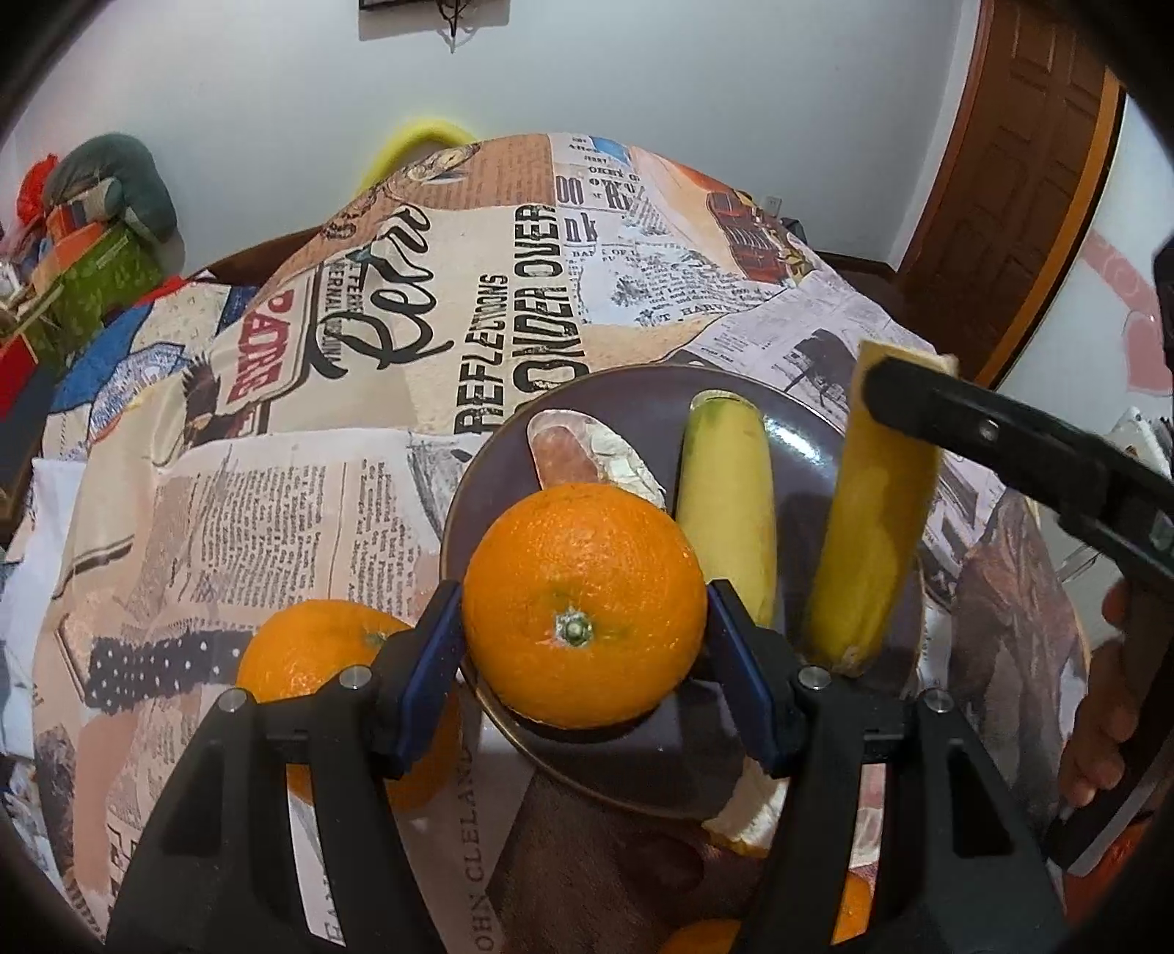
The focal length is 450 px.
- Let me check the distance from the bright orange round fruit near (585, 588) to the beige newspaper-print bedspread near (503, 269). (in cm)
- approx. 33.3 centimeters
- Before I do anything, I need to know how wide the bright orange round fruit near (585, 588) is. (in cm)
- approx. 5.7 centimeters
- What's the distance from my viewpoint to the dark round plate near (679, 763)? (in cm)
- approx. 12.0 centimeters
